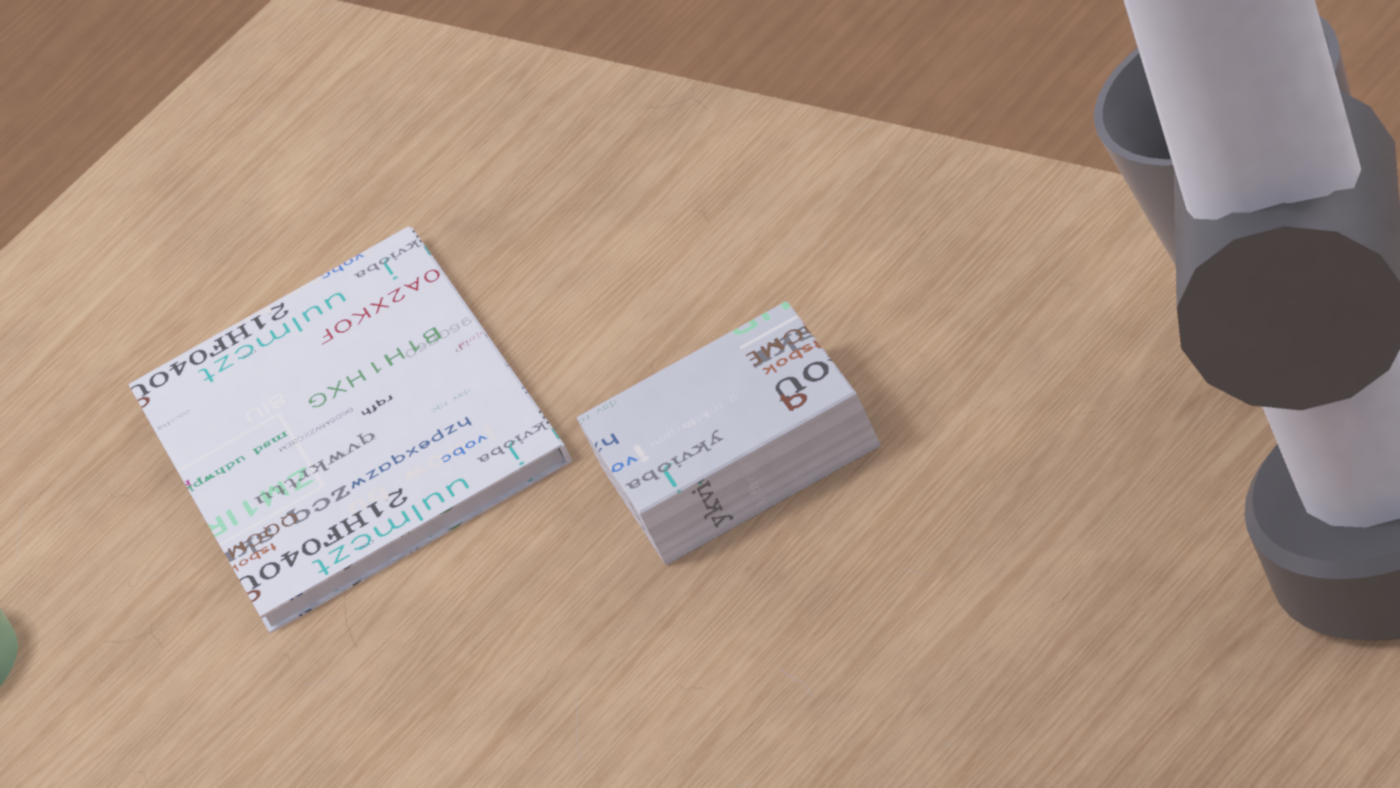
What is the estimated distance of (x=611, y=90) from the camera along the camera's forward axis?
2155 mm

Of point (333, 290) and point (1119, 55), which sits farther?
point (1119, 55)

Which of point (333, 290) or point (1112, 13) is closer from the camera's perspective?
point (333, 290)

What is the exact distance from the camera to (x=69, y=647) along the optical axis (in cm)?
200.1

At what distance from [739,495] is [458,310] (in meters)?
0.204

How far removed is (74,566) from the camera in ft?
6.696

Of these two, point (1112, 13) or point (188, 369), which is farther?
point (1112, 13)

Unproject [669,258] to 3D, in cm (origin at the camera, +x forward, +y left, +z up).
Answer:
(204.9, 1.2, 5.1)

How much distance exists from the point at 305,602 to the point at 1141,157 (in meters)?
0.373

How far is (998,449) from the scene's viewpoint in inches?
74.07

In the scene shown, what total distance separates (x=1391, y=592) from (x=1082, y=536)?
14.8cm

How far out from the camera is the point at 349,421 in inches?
79.89

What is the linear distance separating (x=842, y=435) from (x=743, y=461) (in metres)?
0.037

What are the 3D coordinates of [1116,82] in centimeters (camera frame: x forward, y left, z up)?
(182.2, -14.0, 10.5)

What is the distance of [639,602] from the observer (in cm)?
189.2

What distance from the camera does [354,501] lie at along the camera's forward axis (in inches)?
78.27

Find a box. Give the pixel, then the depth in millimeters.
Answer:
[728,432], 1903 millimeters

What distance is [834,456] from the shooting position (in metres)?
1.903
